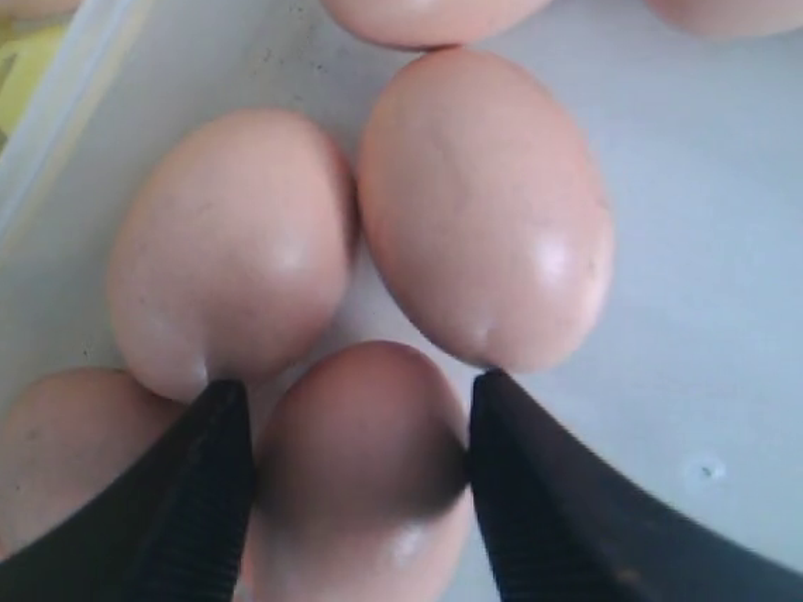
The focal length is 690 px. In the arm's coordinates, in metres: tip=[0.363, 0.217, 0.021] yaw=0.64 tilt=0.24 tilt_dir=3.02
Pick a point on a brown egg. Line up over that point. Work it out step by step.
Brown egg: at (485, 213)
Where the gripper would land: (359, 430)
Offset right in the picture ≈ 0.018 m
Offset up in the picture ≈ 0.040 m
Picture right, in the arm's axes = (cos(yaw), sin(yaw)) = (cos(0.64), sin(0.64)) = (0.802, 0.597)
Picture up, in the arm's axes = (-sin(yaw), cos(yaw)) = (-0.597, 0.802)
Move = offset right × picture right + offset up × picture up = 0.018 × (0.802, 0.597) + 0.040 × (-0.597, 0.802) = (-0.009, 0.043) m
Goal = tip + move = (0.363, 0.217) + (-0.009, 0.043) = (0.354, 0.260) m
Distance to move = √((-0.009)² + 0.043²) = 0.044 m
Lined up before the move (within 0.02 m)? 0.044 ≥ 0.02, so no
